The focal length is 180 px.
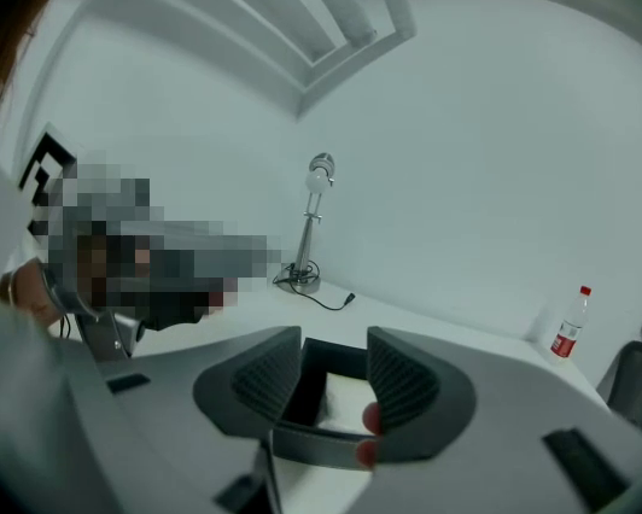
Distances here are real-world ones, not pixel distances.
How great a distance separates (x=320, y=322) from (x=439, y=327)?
344mm

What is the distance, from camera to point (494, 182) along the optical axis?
0.38m

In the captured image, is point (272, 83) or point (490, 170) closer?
point (490, 170)

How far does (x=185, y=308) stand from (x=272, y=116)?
2.624 ft

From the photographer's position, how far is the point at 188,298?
13.6 centimetres

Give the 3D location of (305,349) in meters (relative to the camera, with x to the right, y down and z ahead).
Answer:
(-0.020, 0.120, 0.226)

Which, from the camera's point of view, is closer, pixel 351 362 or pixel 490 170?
pixel 351 362

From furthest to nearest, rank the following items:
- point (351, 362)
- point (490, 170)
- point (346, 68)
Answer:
point (346, 68)
point (490, 170)
point (351, 362)

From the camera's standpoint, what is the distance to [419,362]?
0.217ft

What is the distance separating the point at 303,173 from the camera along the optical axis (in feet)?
2.42

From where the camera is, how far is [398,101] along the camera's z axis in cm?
48.3

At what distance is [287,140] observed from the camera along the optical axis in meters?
0.72

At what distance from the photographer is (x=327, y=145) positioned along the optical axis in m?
0.66

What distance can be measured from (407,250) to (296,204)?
1.634 ft

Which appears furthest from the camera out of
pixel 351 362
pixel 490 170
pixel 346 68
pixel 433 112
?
pixel 346 68

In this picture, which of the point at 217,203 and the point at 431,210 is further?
the point at 217,203

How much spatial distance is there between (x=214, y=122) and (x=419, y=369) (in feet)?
2.45

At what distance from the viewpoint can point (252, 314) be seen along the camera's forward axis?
0.42 metres

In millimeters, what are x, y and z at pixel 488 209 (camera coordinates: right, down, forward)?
(485, -127, 400)

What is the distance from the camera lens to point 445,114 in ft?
1.35

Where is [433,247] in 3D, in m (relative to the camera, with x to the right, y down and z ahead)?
(0.345, -0.022, 0.503)

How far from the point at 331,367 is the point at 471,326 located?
1.674ft

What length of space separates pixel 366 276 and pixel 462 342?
1.177ft
